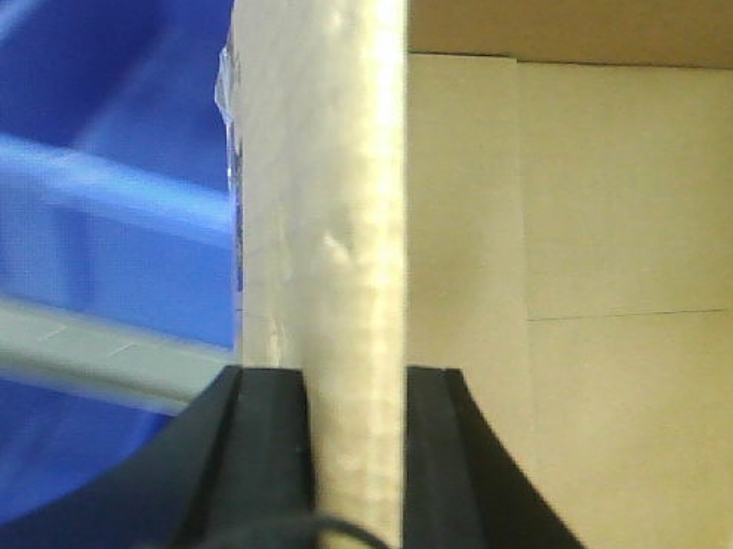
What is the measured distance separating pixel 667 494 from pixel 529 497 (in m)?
0.296

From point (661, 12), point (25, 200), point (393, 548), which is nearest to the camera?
point (393, 548)

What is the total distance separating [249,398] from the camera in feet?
0.319

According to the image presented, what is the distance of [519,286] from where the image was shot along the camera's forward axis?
331 mm

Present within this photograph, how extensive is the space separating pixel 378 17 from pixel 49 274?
458 mm

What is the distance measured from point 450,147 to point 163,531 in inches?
10.52

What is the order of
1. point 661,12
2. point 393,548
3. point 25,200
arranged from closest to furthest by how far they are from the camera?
point 393,548, point 661,12, point 25,200

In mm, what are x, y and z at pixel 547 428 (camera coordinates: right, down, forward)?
(78, 67, 327)

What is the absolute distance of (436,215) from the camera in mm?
316

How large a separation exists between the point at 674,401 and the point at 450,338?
11.6cm

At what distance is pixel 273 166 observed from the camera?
0.128 meters

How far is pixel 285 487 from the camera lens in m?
0.081

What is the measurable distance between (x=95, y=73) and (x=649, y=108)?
50.6cm

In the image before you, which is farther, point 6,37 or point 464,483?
point 6,37

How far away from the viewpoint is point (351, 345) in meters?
0.084

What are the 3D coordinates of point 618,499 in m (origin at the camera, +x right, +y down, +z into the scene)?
(0.110, 0.099, 0.336)

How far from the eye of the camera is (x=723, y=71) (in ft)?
1.186

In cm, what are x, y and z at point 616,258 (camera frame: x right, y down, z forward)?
(11.5, -0.8, 34.7)

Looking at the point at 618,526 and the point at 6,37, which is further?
the point at 6,37

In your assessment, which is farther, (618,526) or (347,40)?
(618,526)

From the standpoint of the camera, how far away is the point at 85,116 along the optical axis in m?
0.676

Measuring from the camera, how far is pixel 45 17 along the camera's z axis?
0.514 metres

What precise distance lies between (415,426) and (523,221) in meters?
0.255
